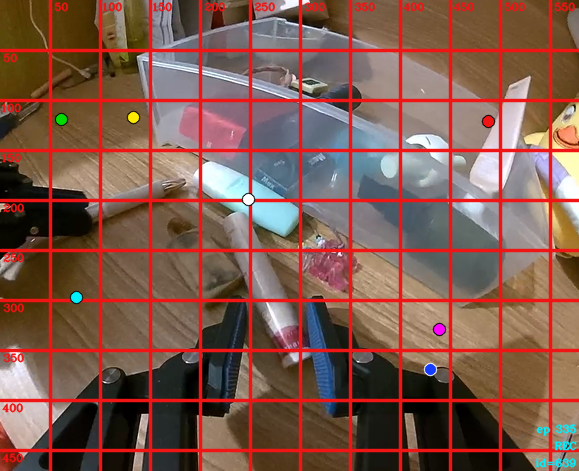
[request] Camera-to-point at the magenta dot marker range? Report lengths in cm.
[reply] approximately 13.4 centimetres
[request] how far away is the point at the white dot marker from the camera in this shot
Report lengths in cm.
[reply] approximately 15.3 centimetres
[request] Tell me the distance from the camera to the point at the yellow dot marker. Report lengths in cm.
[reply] approximately 21.8 centimetres
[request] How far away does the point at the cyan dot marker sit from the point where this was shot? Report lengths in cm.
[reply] approximately 11.7 centimetres
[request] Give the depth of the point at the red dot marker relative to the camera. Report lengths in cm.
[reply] approximately 17.9 centimetres
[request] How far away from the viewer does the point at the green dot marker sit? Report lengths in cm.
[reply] approximately 21.8 centimetres
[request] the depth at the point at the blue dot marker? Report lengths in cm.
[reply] approximately 12.0 centimetres
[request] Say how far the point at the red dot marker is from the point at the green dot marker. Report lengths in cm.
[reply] approximately 45.2 centimetres
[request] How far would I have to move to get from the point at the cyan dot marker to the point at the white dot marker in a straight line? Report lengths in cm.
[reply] approximately 11.7 centimetres
